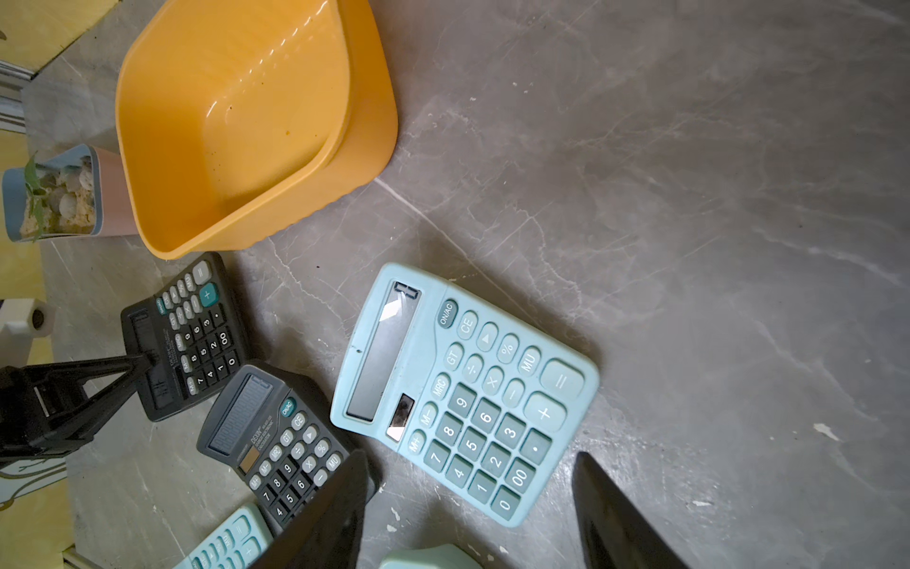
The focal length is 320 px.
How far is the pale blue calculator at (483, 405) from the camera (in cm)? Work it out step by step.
True size: about 14.8 cm
Edges: (353, 332), (563, 451)
Apparent size = sqrt((563 - 353)^2 + (451 - 332)^2) = 241 px
Distance from the camera = focal length * true size / apparent size = 320 * 14.8 / 241 = 19.7 cm
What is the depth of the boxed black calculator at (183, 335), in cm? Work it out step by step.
True size: about 12.1 cm
Edges: (166, 284), (204, 398)
Apparent size = sqrt((204 - 166)^2 + (398 - 284)^2) = 120 px
Distance from the camera = focal length * true size / apparent size = 320 * 12.1 / 120 = 32.3 cm
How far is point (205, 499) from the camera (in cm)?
37.1
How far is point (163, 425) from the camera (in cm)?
40.1
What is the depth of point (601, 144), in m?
0.189
